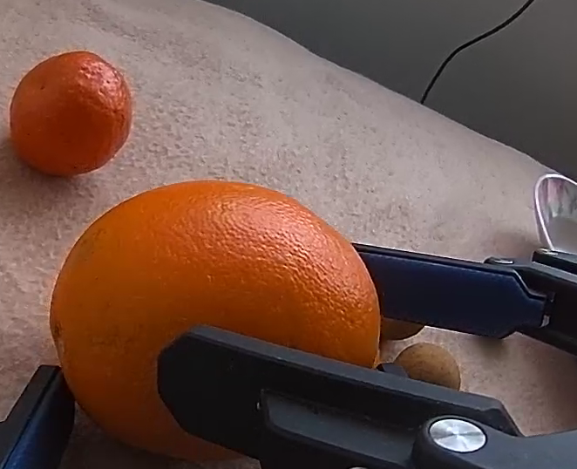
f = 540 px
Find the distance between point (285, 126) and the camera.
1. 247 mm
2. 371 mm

1

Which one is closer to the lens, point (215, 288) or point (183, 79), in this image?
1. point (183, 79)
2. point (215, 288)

2

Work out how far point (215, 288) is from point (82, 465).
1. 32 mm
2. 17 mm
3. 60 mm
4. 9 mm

3

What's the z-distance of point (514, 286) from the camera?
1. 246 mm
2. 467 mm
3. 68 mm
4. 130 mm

4

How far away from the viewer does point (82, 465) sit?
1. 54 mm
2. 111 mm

2

